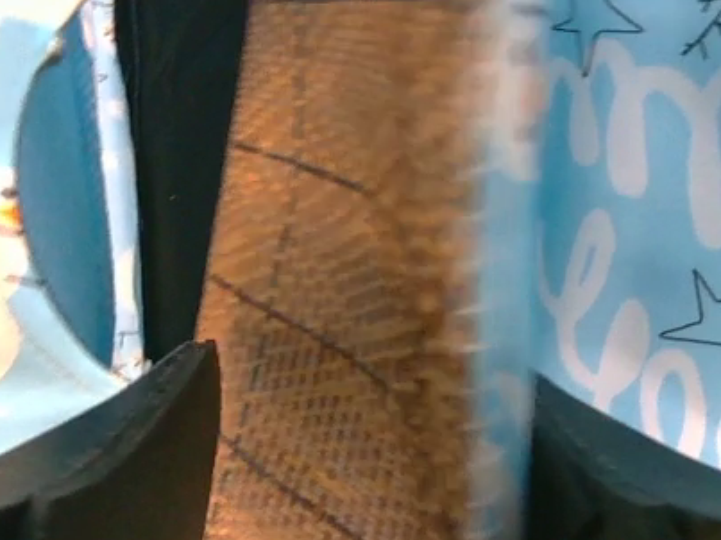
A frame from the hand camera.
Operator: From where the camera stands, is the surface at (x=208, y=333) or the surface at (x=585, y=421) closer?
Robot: The surface at (x=585, y=421), by the look of it.
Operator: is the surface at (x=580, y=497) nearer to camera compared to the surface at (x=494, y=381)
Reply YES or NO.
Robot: YES.
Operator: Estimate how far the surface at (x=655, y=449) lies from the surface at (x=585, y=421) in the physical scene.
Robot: I get 1.1 centimetres.
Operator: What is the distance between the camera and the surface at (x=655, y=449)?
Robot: 8.9 centimetres or so.
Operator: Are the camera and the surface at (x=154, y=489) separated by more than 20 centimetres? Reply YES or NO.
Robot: NO.
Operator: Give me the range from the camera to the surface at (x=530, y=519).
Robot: 9.9 centimetres or so.
